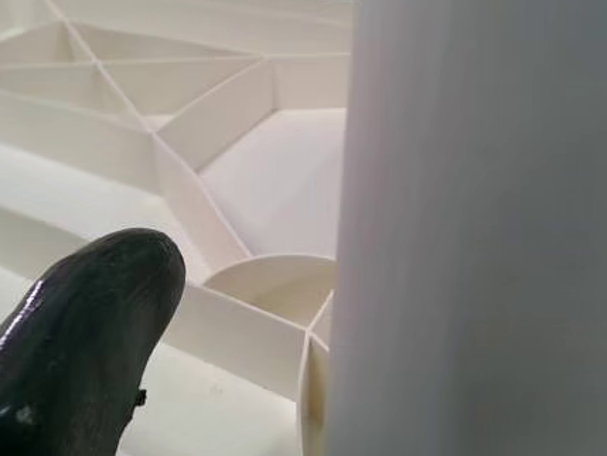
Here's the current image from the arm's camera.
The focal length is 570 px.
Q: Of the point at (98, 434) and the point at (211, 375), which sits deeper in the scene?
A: The point at (211, 375).
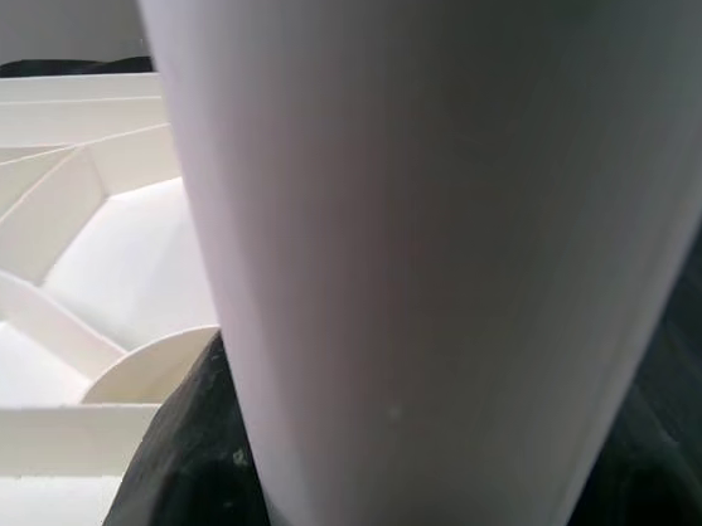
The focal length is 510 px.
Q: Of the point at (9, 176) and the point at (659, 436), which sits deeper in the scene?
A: The point at (9, 176).
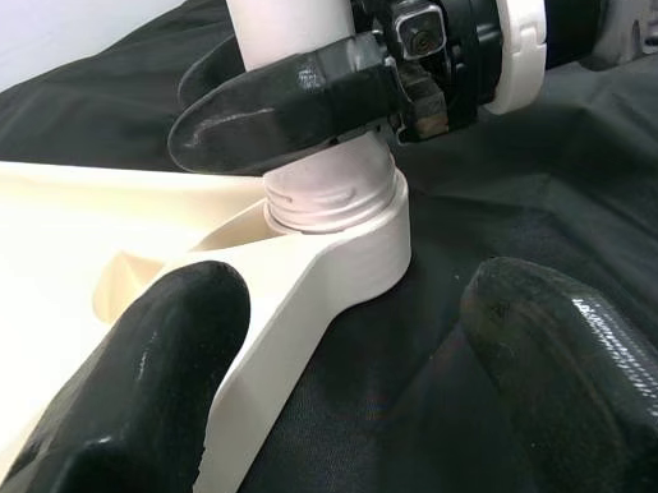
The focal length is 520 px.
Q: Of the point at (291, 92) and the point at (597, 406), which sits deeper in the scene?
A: The point at (291, 92).
